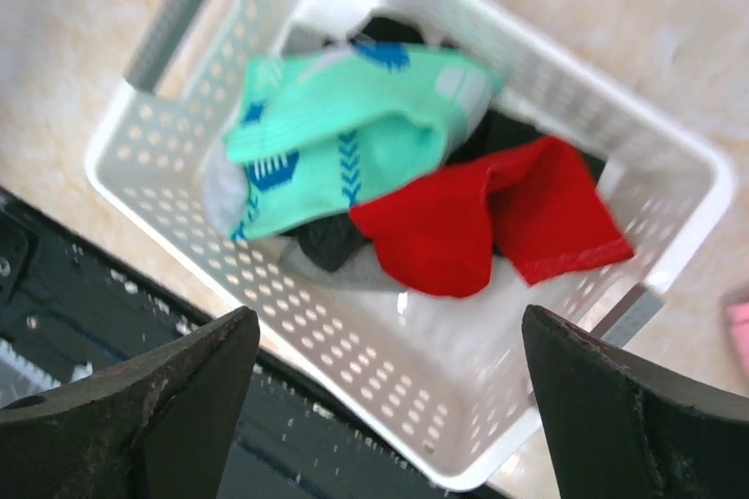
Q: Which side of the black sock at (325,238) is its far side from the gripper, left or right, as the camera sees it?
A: Left
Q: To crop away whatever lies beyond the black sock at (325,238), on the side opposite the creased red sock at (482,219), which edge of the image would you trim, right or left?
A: Left
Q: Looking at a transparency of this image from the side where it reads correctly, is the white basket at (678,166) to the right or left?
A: Right
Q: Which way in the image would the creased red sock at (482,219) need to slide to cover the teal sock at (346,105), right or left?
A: Left
